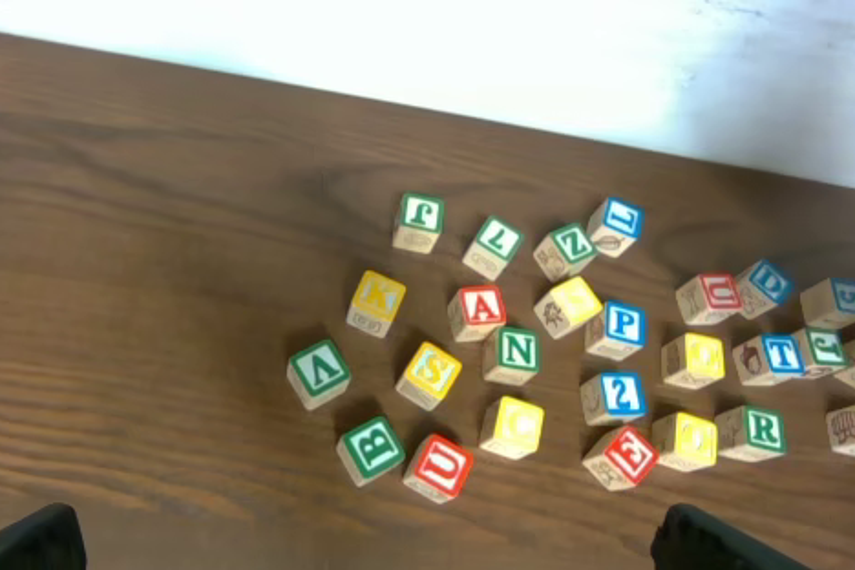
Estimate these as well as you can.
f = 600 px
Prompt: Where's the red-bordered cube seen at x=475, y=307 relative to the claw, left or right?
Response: right

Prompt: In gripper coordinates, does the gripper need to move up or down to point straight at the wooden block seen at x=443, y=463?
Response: down

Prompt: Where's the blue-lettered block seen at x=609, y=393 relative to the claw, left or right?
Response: right

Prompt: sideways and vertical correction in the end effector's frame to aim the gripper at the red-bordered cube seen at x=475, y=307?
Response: 77 millimetres right, 95 millimetres down

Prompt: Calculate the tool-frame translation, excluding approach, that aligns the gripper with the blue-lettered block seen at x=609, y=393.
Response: 166 millimetres right, 144 millimetres down

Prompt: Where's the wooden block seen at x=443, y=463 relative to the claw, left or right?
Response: right

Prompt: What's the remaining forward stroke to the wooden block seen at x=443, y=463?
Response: 221 millimetres

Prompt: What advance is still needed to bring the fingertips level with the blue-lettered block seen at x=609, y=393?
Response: 271 millimetres

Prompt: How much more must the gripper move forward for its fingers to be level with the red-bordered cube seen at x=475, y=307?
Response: 305 millimetres

